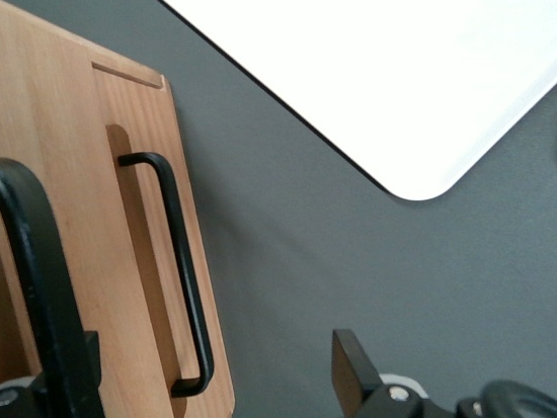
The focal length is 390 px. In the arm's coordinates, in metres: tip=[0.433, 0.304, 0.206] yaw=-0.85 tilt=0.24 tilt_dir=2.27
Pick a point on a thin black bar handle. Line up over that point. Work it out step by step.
Thin black bar handle: at (186, 387)
Where the gripper would land: (283, 230)
Gap right in the picture ≈ -0.050 m
Gap up in the picture ≈ -0.086 m
Picture right, in the arm's axes = (cos(yaw), sin(yaw)) = (cos(-0.85), sin(-0.85)) = (0.660, -0.751)
Picture up, in the arm's axes = (-sin(yaw), cos(yaw)) = (0.751, 0.660)
Move = gap right × picture right + gap up × picture up = -0.050 × (0.660, -0.751) + (-0.086) × (0.751, 0.660) = (-0.098, -0.019) m
Target = tip + move = (0.433, 0.304) + (-0.098, -0.019) = (0.335, 0.285) m
Length of the move = √((-0.098)² + (-0.019)²) = 0.100 m
Lined up to begin with (within 0.02 m)? 0.100 ≥ 0.02, so no
